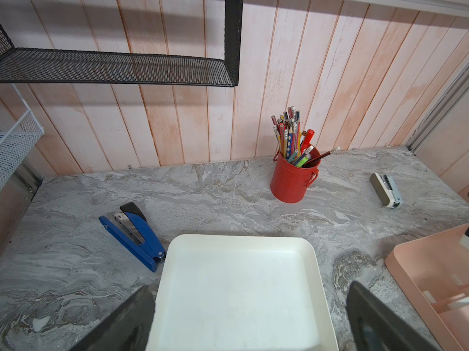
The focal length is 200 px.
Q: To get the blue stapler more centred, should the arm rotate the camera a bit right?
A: No
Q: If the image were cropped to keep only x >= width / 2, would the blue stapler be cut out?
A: Yes
